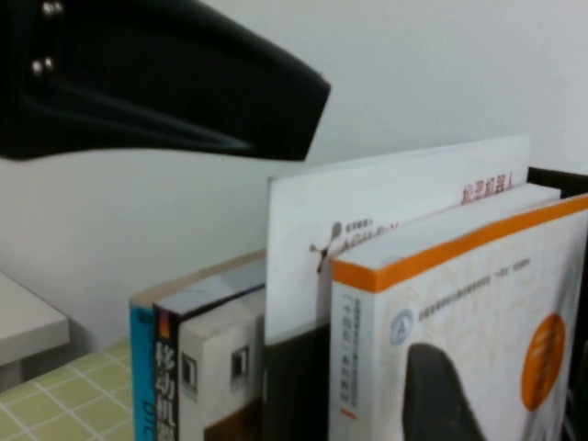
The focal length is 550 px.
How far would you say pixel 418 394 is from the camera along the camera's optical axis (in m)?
0.088

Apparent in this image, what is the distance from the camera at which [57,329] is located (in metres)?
0.688

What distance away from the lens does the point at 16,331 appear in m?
0.652

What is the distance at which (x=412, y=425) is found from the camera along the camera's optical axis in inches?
3.13

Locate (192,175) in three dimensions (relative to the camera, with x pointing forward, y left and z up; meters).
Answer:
(0.560, 0.095, 0.053)

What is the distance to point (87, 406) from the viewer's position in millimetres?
506

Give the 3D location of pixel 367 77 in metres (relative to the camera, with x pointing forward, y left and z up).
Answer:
(0.419, -0.060, 0.113)

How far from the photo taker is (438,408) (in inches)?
3.31

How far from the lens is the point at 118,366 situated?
1.883 feet

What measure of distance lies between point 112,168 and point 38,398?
0.256 m

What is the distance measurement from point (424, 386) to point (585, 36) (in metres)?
0.307

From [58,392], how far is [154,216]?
0.652 feet

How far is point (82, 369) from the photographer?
1.852ft

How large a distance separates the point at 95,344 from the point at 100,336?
0.063ft

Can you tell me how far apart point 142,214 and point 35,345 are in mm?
214

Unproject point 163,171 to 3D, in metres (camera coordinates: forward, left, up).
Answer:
(0.586, 0.130, 0.059)

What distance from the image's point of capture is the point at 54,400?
0.513 m
